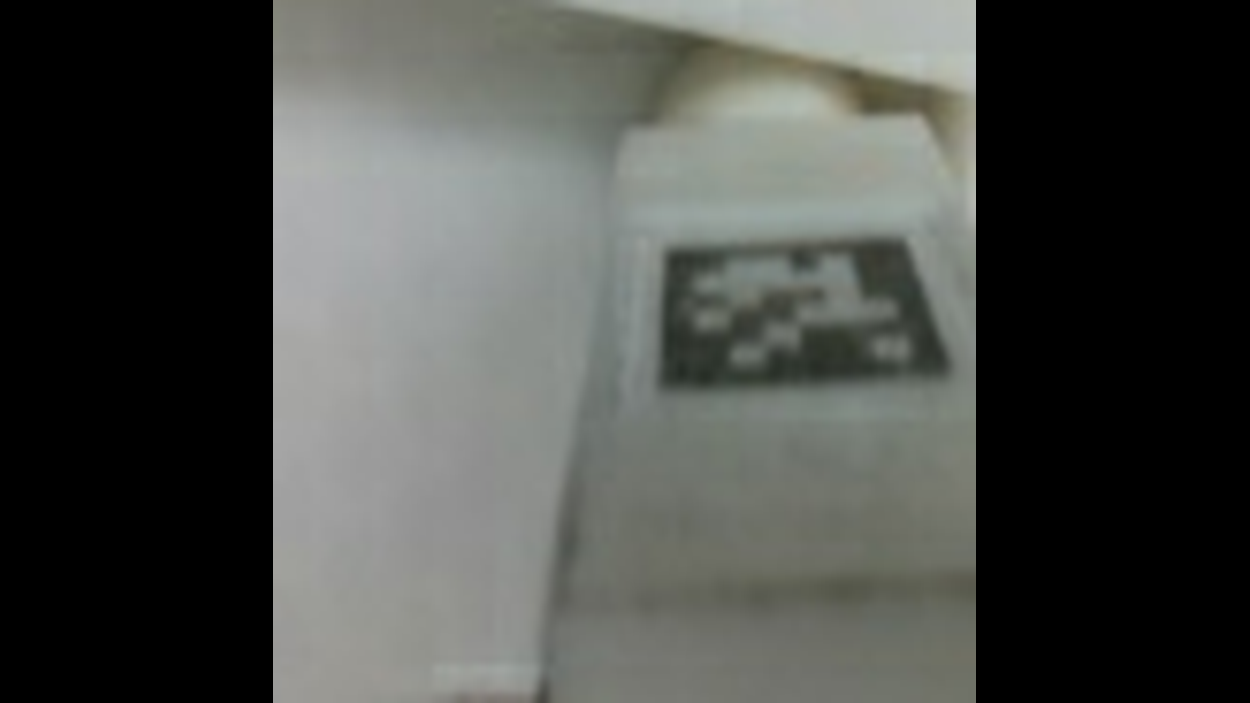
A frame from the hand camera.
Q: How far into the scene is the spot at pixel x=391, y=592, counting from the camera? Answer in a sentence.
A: In camera coordinates, the spot at pixel x=391, y=592 has a depth of 0.164 meters.
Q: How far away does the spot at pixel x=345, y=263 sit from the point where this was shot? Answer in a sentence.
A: From the lens, the spot at pixel x=345, y=263 is about 0.157 meters away.
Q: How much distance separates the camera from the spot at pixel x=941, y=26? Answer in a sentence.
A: The estimated depth of the spot at pixel x=941, y=26 from the camera is 0.123 meters.
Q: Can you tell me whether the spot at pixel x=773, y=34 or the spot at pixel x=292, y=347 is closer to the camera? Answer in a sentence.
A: In the comparison between the spot at pixel x=773, y=34 and the spot at pixel x=292, y=347, the closer to the camera is the spot at pixel x=773, y=34.
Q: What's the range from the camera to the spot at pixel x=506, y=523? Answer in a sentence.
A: The spot at pixel x=506, y=523 sits 0.162 meters from the camera.
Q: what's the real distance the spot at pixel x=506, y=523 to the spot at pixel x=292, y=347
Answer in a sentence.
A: The distance separating the spot at pixel x=506, y=523 and the spot at pixel x=292, y=347 is roughly 0.030 meters.
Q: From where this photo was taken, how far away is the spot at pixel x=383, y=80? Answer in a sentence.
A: The estimated depth of the spot at pixel x=383, y=80 from the camera is 0.153 meters.
